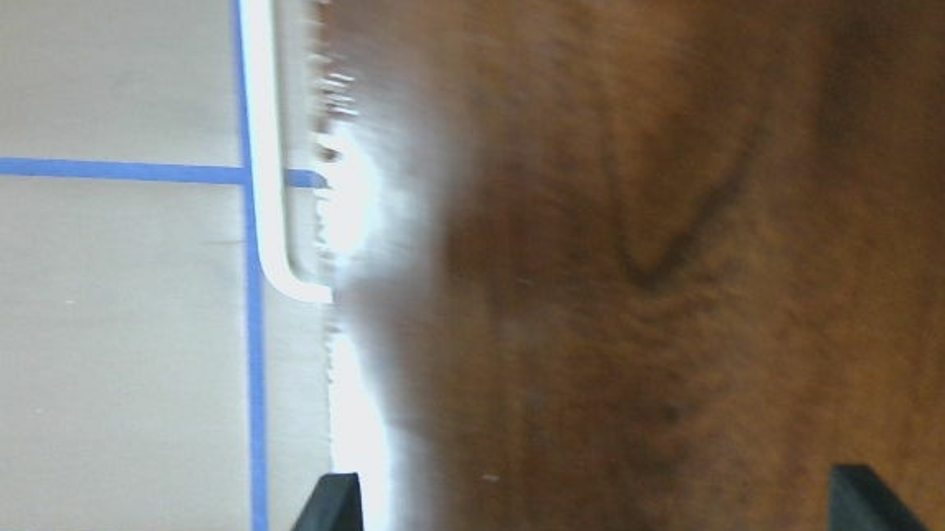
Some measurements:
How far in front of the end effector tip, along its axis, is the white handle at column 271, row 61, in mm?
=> 287
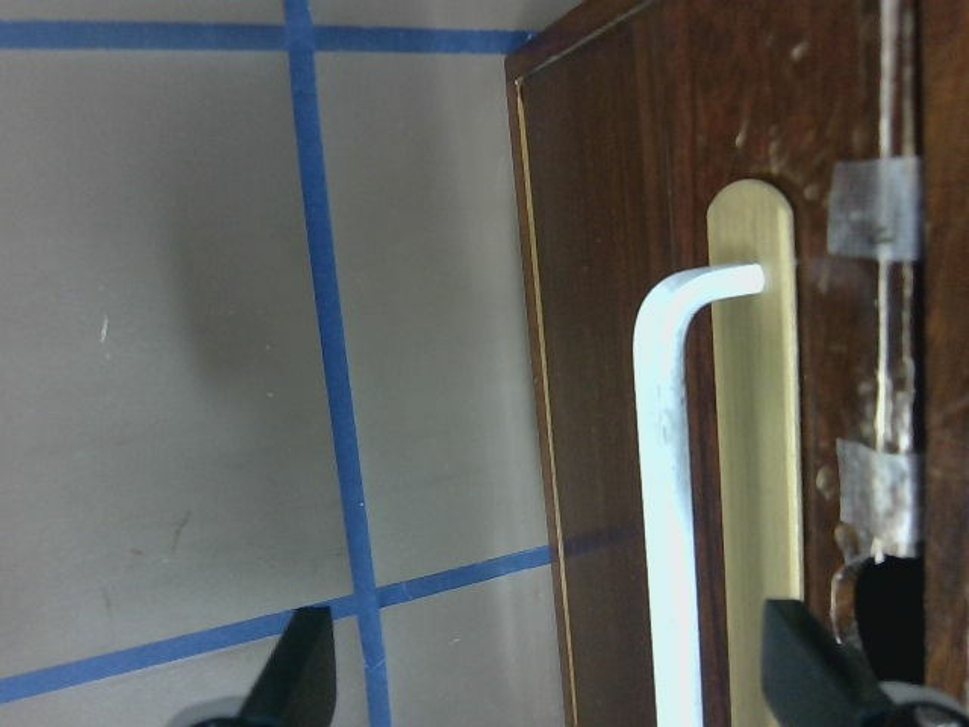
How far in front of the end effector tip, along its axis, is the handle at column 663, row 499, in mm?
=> 20
